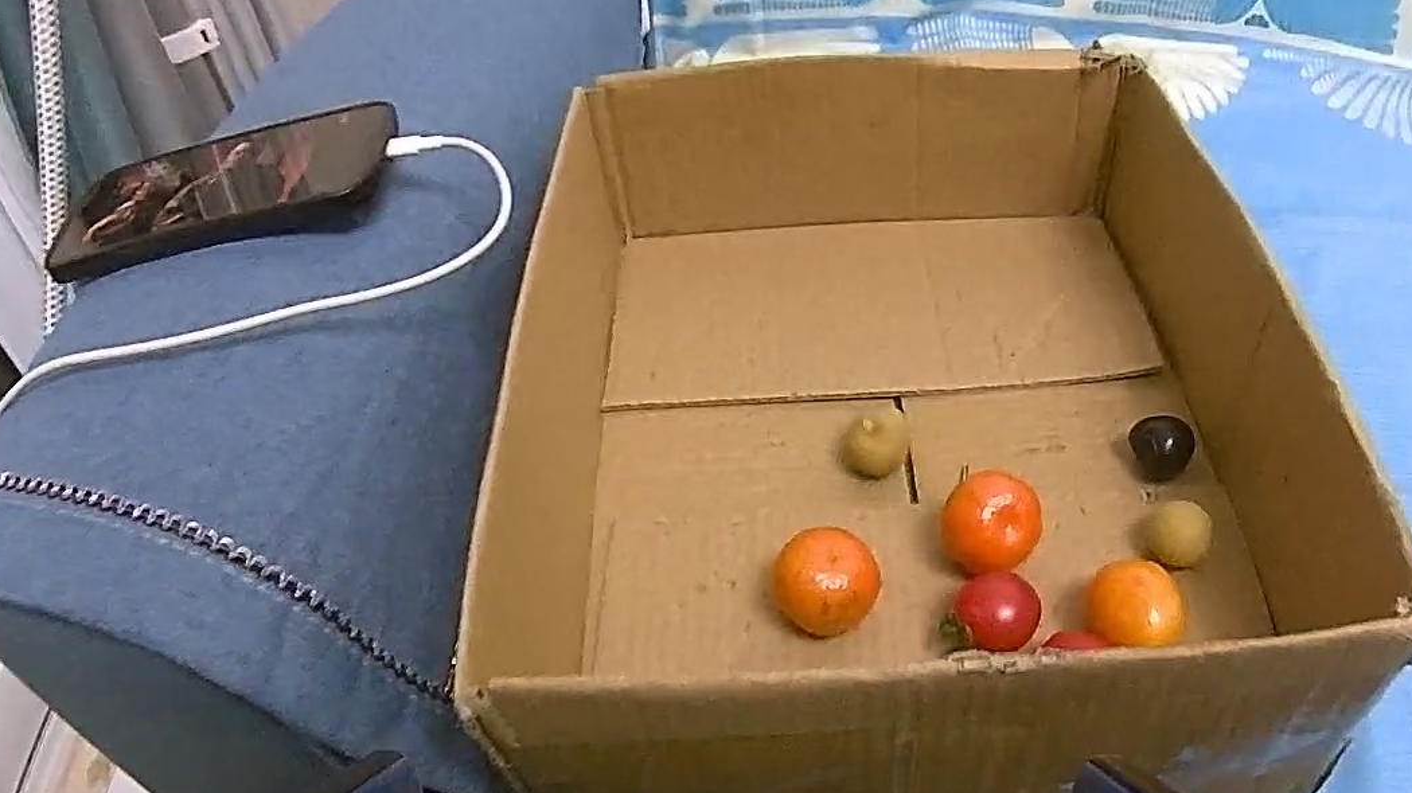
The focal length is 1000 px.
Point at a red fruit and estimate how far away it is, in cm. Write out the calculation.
Location: (997, 613)
Edge pixels: (952, 612), (1041, 612)
Span in pixels = 1041 - 952 = 89 px
True span ≈ 3.3 cm
Distance from the camera = focal length * true span / span in pixels = 1000 * 3.3 / 89 = 37.1 cm
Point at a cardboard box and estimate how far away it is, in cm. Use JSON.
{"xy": [916, 768], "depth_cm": 28.3}
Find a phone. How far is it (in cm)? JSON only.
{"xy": [223, 190], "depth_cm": 36.0}
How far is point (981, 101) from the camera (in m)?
0.47
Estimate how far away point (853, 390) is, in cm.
45.5
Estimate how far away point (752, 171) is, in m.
0.51
